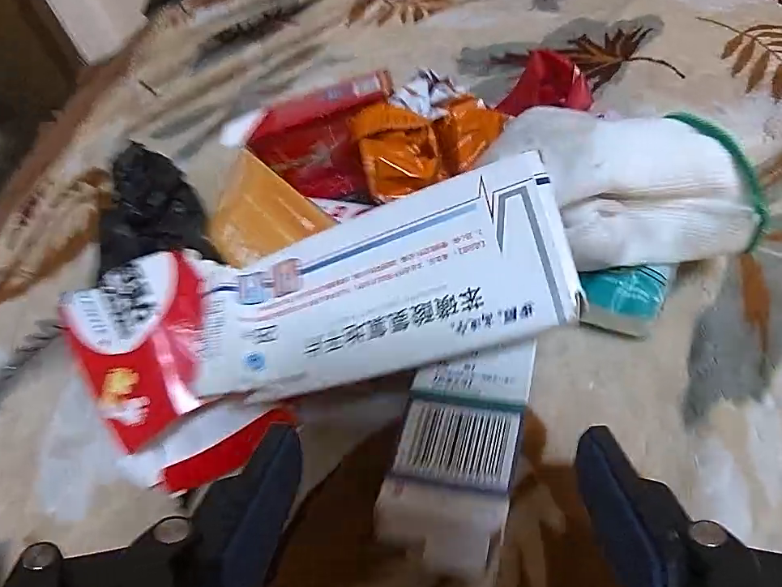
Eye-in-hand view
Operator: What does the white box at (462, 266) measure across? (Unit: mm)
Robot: 49 mm
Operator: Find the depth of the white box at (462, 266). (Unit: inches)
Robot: 5.4 in
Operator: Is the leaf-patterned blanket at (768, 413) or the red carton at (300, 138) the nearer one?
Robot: the leaf-patterned blanket
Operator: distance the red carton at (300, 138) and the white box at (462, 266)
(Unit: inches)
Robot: 5.0 in
